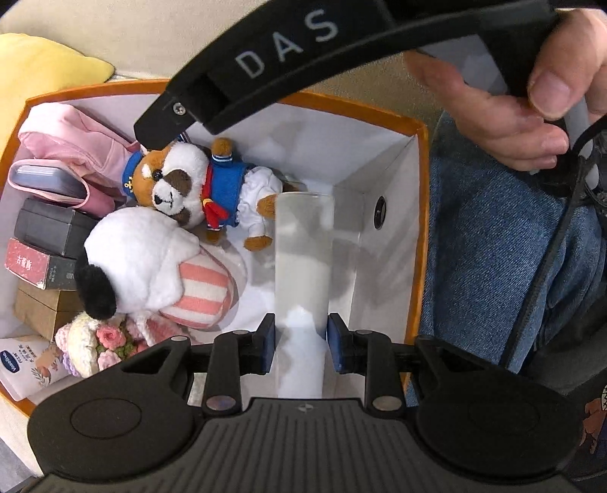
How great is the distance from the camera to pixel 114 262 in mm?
146

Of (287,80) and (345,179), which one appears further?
(345,179)

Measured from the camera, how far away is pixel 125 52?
24.9 centimetres

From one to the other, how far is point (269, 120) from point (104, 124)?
6.06 inches

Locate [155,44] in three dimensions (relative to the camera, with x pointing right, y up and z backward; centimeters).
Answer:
(-18.8, 25.8, -24.0)

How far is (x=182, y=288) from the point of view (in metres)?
0.175

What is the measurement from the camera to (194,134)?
0.185 metres

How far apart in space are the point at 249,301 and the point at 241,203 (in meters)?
0.081

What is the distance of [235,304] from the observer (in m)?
0.226

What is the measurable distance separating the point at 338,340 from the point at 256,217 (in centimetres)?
12.4

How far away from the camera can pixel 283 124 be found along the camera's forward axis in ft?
0.518

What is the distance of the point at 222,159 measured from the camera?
18.8 cm

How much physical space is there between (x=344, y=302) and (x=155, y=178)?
173 mm

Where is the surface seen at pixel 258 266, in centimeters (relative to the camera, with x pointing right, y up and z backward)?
(-4.0, -1.1, -23.2)

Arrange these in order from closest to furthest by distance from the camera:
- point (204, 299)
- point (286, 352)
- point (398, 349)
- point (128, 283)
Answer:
point (398, 349)
point (286, 352)
point (128, 283)
point (204, 299)

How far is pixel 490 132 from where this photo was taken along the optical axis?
3.56 inches

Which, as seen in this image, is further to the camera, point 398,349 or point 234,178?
point 234,178

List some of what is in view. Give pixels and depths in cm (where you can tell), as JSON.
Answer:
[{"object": "orange box", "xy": [420, 197]}, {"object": "frosted white tube", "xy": [303, 266], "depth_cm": 12.6}, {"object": "sailor-suited plush", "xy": [196, 189], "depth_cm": 18.9}]
